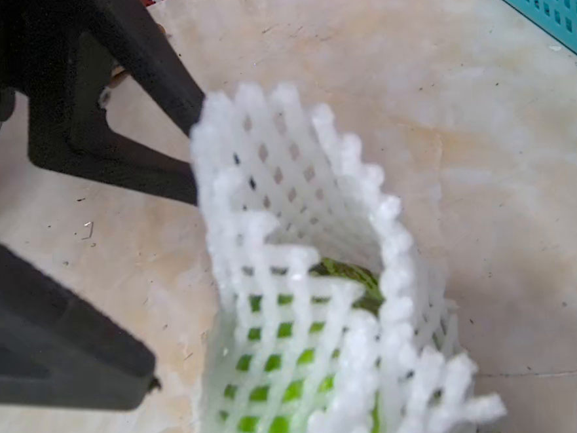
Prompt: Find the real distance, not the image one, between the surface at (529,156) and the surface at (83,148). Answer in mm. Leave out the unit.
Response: 190

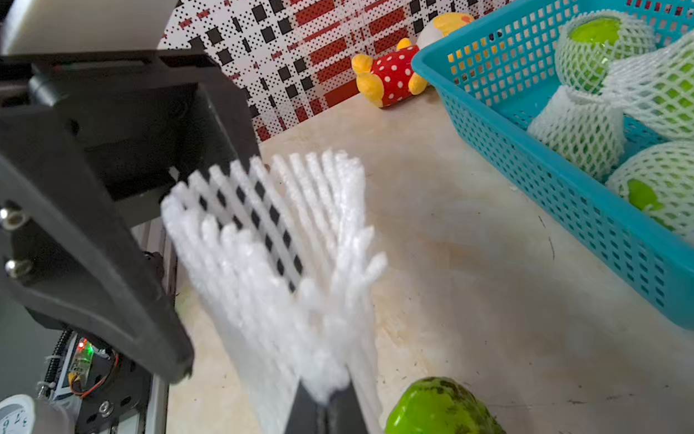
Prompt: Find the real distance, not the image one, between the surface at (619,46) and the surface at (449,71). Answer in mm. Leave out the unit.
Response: 159

